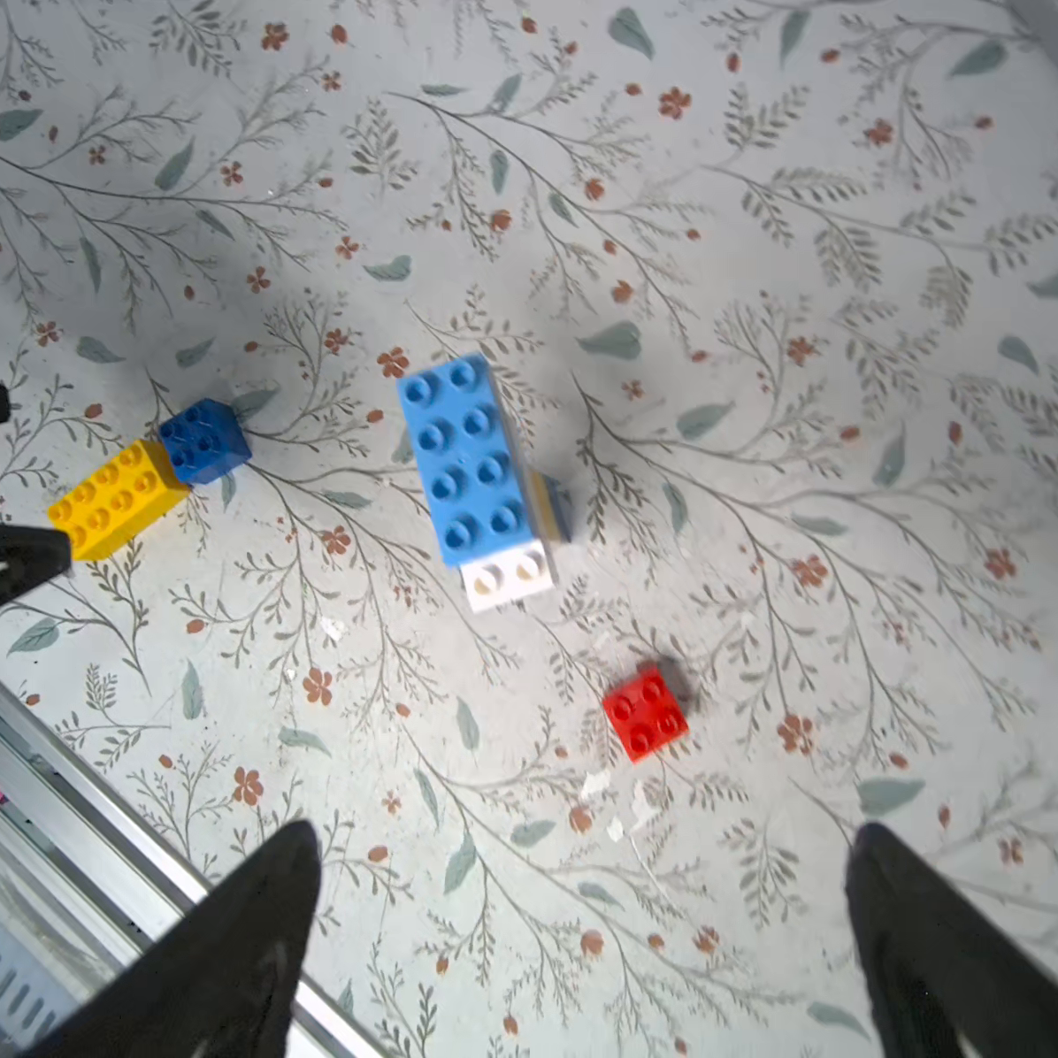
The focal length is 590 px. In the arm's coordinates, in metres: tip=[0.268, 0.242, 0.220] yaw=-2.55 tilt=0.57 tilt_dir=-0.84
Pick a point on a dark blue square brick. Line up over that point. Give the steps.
Dark blue square brick: pixel (204, 440)
Where the gripper would land: (627, 665)
Gap right in the image ≈ -0.222 m
Gap up in the image ≈ 0.107 m
Image right, in the arm's axes = (cos(yaw), sin(yaw)) = (cos(-2.55), sin(-2.55)) = (-0.830, -0.558)
Image up, in the arm's axes = (-sin(yaw), cos(yaw)) = (0.558, -0.830)
Move = gap right × image right + gap up × image up = -0.222 × (-0.830, -0.558) + 0.107 × (0.558, -0.830) = (0.244, 0.035) m
Target = tip + move = (0.268, 0.242) + (0.244, 0.035) = (0.512, 0.277) m
Distance to move = √(0.244² + 0.035²) = 0.246 m
Lined up before the move (within 0.02 m)? 0.246 ≥ 0.02, so no
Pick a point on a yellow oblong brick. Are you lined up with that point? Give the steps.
Yellow oblong brick: pixel (116, 497)
Where the gripper would land: (627, 665)
Gap right in the image ≈ -0.270 m
Gap up in the image ≈ 0.078 m
Image right, in the arm's axes = (cos(yaw), sin(yaw)) = (cos(-2.55), sin(-2.55)) = (-0.830, -0.558)
Image up, in the arm's axes = (-sin(yaw), cos(yaw)) = (0.558, -0.830)
Move = gap right × image right + gap up × image up = -0.270 × (-0.830, -0.558) + 0.078 × (0.558, -0.830) = (0.268, 0.086) m
Target = tip + move = (0.268, 0.242) + (0.268, 0.086) = (0.536, 0.328) m
Distance to move = √(0.268² + 0.086²) = 0.281 m
Lined up (within 0.02 m)? 0.281 ≥ 0.02, so no
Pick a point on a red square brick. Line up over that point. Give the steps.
Red square brick: pixel (644, 711)
Where the gripper would land: (627, 665)
Gap right in the image ≈ 0.009 m
Gap up in the image ≈ -0.018 m
Image right, in the arm's axes = (cos(yaw), sin(yaw)) = (cos(-2.55), sin(-2.55)) = (-0.830, -0.558)
Image up, in the arm's axes = (-sin(yaw), cos(yaw)) = (0.558, -0.830)
Move = gap right × image right + gap up × image up = 0.009 × (-0.830, -0.558) + (-0.018) × (0.558, -0.830) = (-0.018, 0.010) m
Target = tip + move = (0.268, 0.242) + (-0.018, 0.010) = (0.250, 0.252) m
Distance to move = √((-0.018)² + 0.010²) = 0.021 m
Lined up before the move (within 0.02 m)? 0.021 ≥ 0.02, so no
